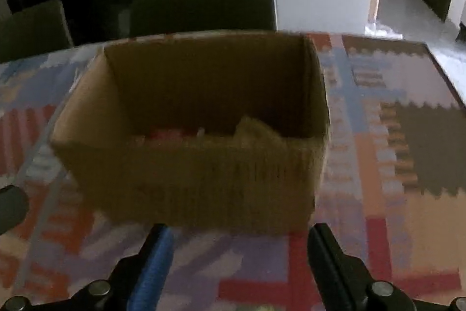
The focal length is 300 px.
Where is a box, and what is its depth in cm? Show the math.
Pixel: (188, 83)
Edges: (182, 226), (197, 35)
Size in the image = sqrt((197 - 182)^2 + (226 - 35)^2) = 192 px
True size: about 20.2 cm
Depth = focal length * true size / size in the image = 300 * 20.2 / 192 = 31.6 cm
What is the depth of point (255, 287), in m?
0.28
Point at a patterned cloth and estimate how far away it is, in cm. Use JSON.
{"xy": [408, 199], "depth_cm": 32.3}
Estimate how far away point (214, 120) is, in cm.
38.8
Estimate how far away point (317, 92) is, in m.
0.25
